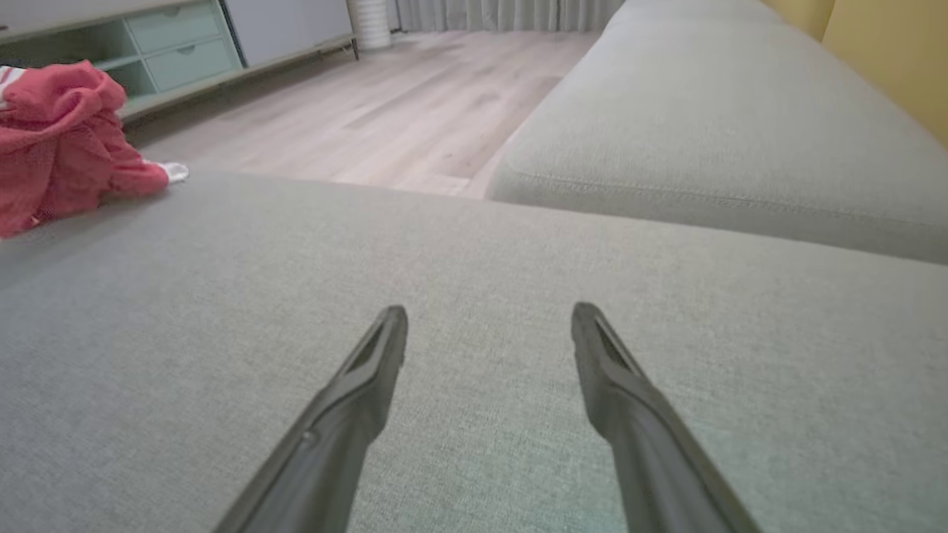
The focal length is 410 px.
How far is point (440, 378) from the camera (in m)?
0.198
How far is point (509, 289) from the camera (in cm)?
24.7
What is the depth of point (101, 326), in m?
0.251
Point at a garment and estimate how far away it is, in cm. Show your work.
Position in the image: (42, 143)
Opposite edges: (40, 68), (84, 211)
Size in the image = √((84 - 40)² + (211 - 68)²) = 150 px
Physical size ≈ 13.0 cm
Distance from the camera = focal length · physical size / size in the image = 410 · 13.0 / 150 = 35.5 cm
